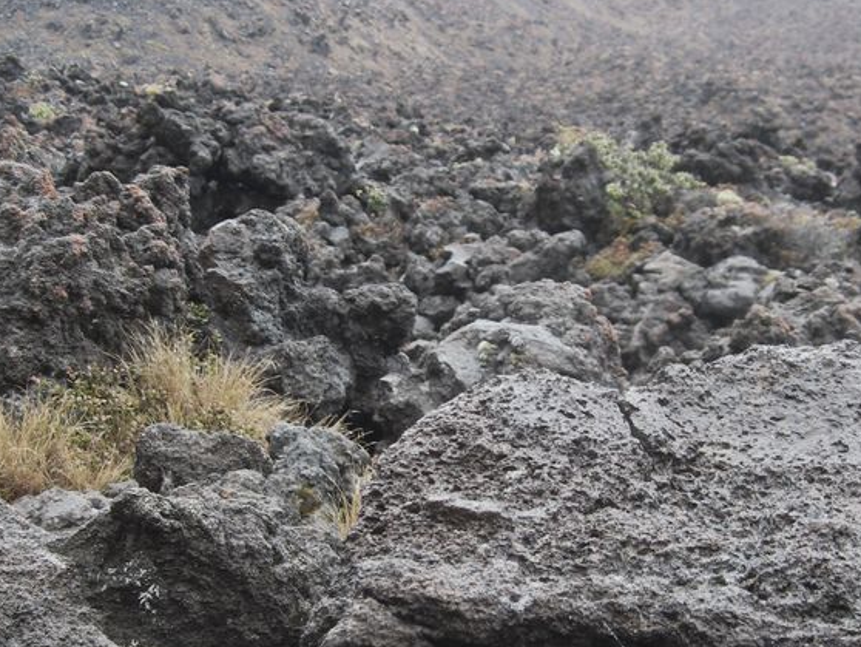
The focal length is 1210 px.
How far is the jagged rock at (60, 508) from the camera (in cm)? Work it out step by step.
Endpoints: (25, 519), (106, 496)
Real size ≈ 28.4 cm
Size in pixels = √((106 − 25)² + (519 − 496)²) = 84 px
Distance from the camera = focal length × real size / size in pixels = 1210 × 28.4 / 84 = 409.1 cm
